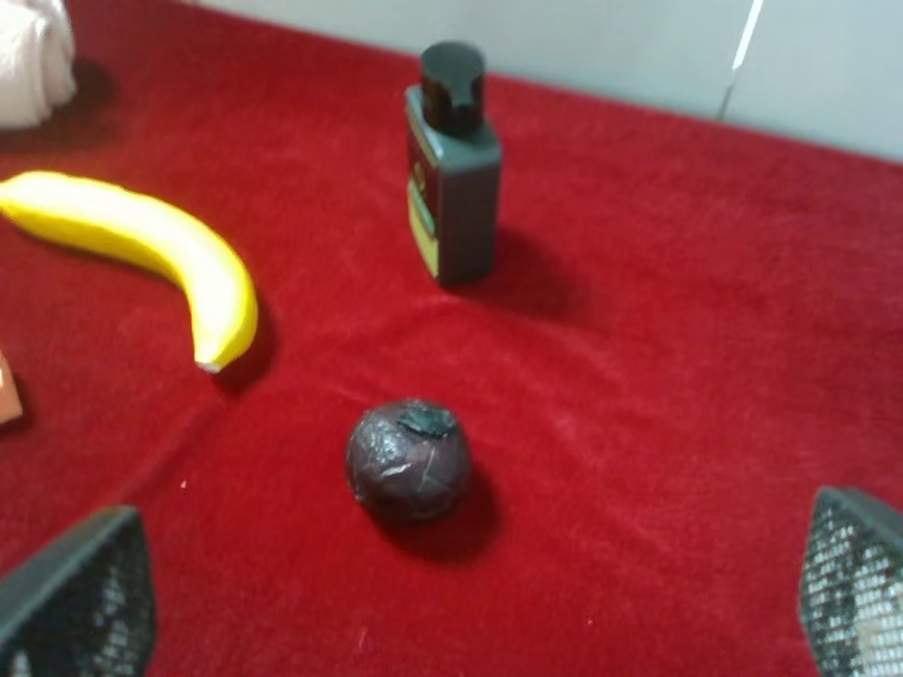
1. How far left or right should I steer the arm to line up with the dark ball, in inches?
Centering the tool tip on the dark ball calls for a sideways translation of 1 inch left.
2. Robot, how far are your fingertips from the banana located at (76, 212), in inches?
The straight-line distance between the gripper tips and the banana is 17 inches.
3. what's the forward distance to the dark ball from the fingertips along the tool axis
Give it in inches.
Only counting the approach direction, the dark ball is forward of the fingertip plane by 9 inches.
